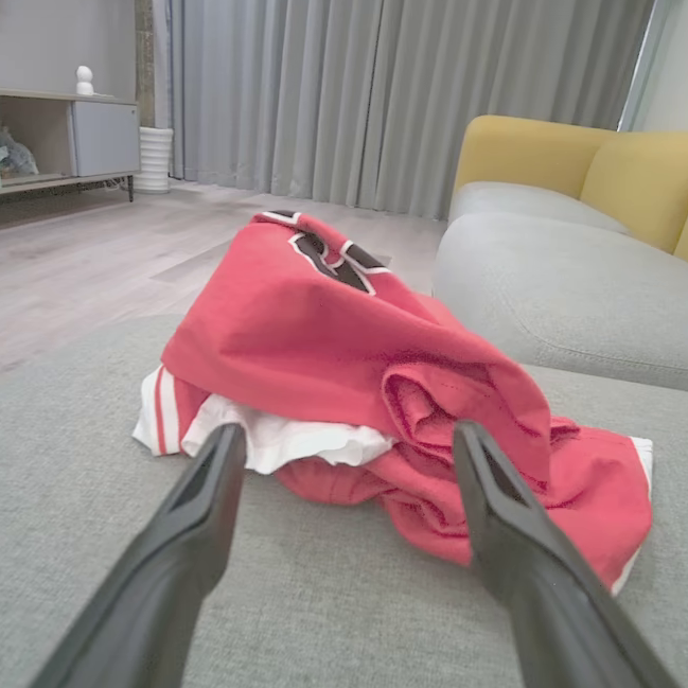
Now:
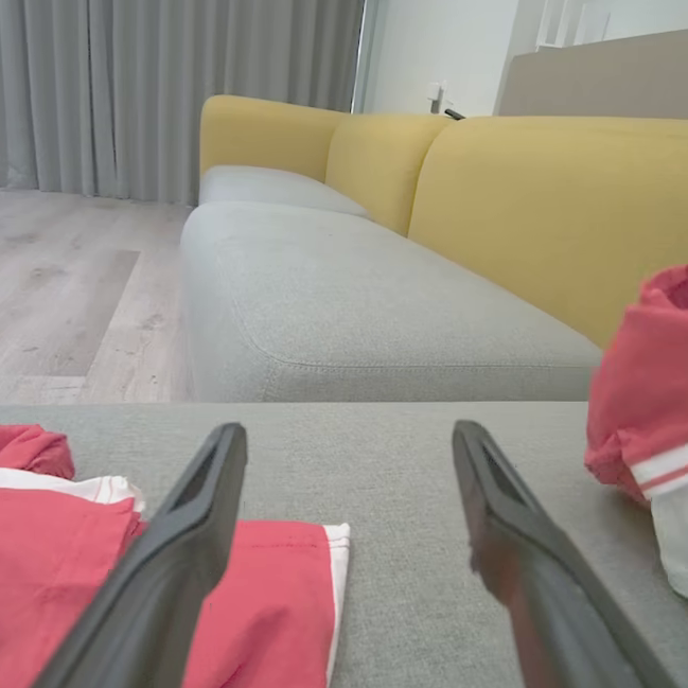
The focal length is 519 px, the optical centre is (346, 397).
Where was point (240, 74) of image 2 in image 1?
[506, 96]
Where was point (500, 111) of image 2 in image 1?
out of view
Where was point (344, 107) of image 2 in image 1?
[610, 125]
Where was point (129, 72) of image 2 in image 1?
[403, 96]
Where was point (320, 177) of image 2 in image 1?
[576, 195]
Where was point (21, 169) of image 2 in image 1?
[301, 181]
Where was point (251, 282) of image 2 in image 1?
[522, 279]
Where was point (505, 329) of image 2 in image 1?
out of view
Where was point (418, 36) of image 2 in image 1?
out of view
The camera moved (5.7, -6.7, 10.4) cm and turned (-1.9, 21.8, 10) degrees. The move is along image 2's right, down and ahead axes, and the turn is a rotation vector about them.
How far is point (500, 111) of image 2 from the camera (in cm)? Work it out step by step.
In image 1: out of view, so can't triangulate
Depth ≈ 168.5 cm
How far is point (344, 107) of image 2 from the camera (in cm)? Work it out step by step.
In image 1: (610, 125)
Lens distortion: small
Corrected for the turn = (610, 125) rotated by (1.9, -21.8, -10) degrees = (349, 107)
Parallax in x = 349 - 344 = 5 px, too small to triangulate
Depth ≈ 326.7 cm
